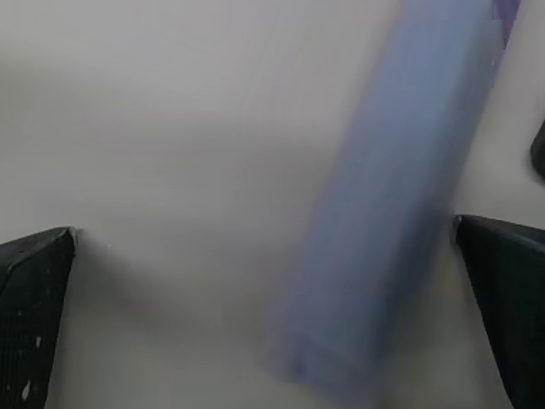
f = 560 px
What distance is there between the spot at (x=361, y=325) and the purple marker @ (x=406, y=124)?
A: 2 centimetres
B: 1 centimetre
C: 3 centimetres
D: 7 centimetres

C

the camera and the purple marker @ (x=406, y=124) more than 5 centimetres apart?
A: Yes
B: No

A

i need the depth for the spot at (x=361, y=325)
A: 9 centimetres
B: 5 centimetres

A

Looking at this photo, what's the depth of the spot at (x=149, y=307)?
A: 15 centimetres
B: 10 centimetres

B

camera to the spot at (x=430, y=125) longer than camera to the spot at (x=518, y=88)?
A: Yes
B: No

B

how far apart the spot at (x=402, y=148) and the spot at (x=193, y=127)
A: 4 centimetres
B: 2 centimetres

A

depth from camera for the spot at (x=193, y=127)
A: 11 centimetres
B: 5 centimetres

A

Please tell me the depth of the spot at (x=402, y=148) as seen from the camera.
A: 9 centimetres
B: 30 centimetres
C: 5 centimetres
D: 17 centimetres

A

